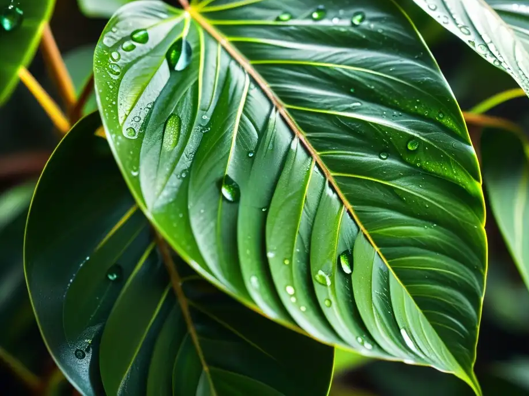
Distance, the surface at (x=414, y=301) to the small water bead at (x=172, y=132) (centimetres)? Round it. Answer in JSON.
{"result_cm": 8}
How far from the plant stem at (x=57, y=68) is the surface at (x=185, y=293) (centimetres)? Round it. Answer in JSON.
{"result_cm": 10}
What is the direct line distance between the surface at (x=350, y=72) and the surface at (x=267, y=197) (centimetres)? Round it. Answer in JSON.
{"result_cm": 4}
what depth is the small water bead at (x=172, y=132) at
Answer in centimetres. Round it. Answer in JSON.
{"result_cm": 15}
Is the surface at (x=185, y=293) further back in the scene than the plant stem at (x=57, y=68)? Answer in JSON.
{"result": false}
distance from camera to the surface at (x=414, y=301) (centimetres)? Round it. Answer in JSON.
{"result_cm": 15}
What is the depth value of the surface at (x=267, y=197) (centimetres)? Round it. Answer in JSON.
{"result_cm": 15}
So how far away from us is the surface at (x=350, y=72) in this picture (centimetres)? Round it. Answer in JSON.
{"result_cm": 17}
